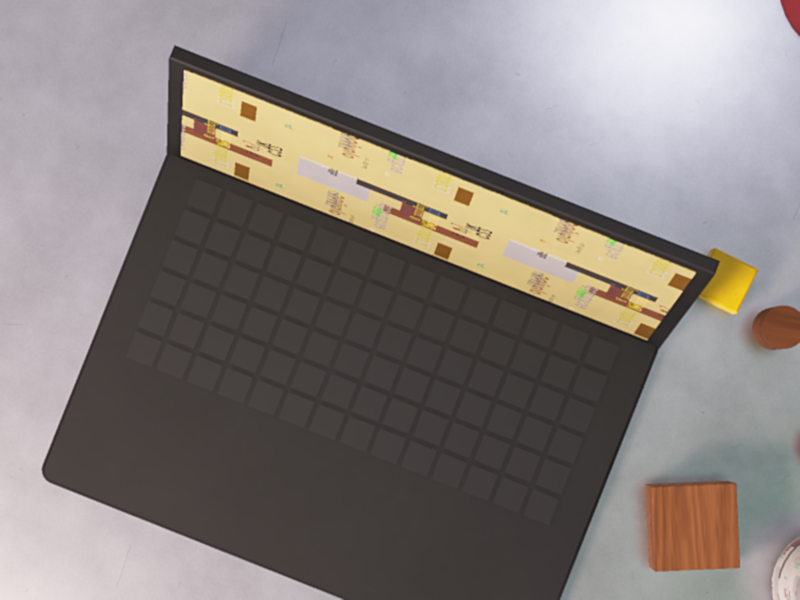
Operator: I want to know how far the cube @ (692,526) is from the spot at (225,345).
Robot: 0.29 m
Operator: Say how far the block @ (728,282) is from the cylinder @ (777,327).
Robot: 0.04 m
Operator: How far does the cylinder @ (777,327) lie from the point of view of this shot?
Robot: 1.82 m
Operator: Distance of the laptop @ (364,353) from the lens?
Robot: 1.86 m
